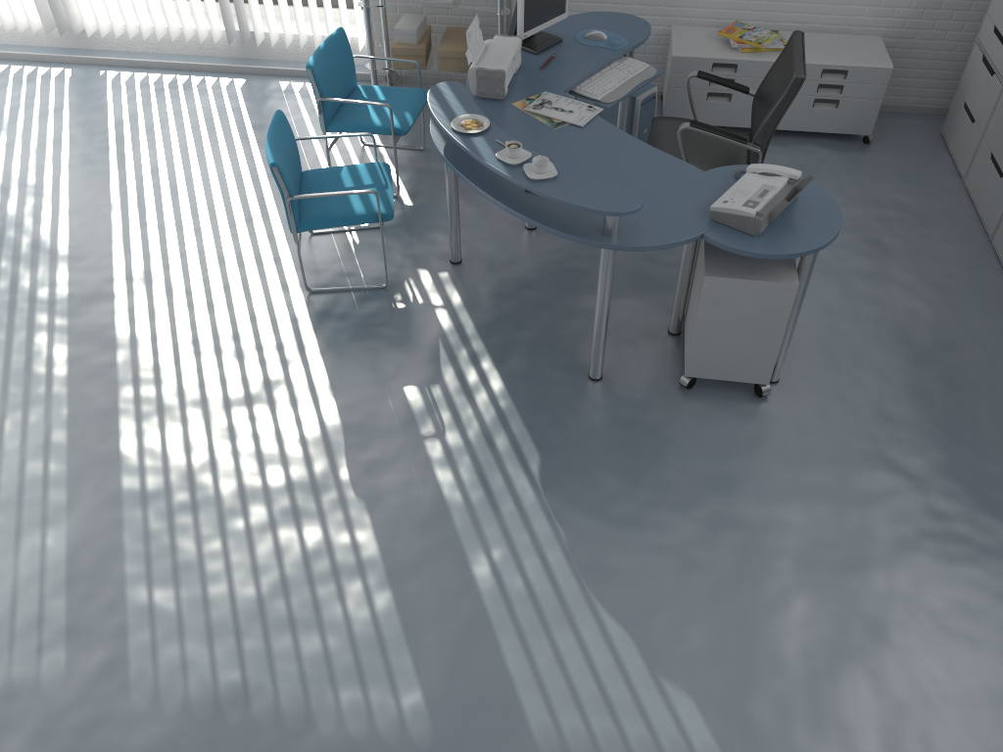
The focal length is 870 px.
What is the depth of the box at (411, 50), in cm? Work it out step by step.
Endpoints: (426, 27), (426, 67)
Actual size ≈ 24.7 cm
Size in pixels = 67 - 27 = 40 px
Distance from the camera = focal length · actual size / size in pixels = 870 · 24.7 / 40 = 537.2 cm
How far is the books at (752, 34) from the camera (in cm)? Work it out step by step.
Endpoints: (719, 30), (784, 47)
Actual size ≈ 39.2 cm
Size in pixels = √((784 - 719)² + (47 - 30)²) = 67 px
Distance from the camera = focal length · actual size / size in pixels = 870 · 39.2 / 67 = 509.0 cm
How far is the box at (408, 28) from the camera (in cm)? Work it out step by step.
Endpoints: (394, 28), (426, 28)
Actual size ≈ 19.7 cm
Size in pixels = 426 - 394 = 32 px
Distance from the camera = focal length · actual size / size in pixels = 870 · 19.7 / 32 = 535.6 cm
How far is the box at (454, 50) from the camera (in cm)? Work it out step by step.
Endpoints: (451, 26), (453, 72)
Actual size ≈ 28.3 cm
Size in pixels = √((453 - 451)² + (72 - 26)²) = 46 px
Distance from the camera = focal length · actual size / size in pixels = 870 · 28.3 / 46 = 535.2 cm
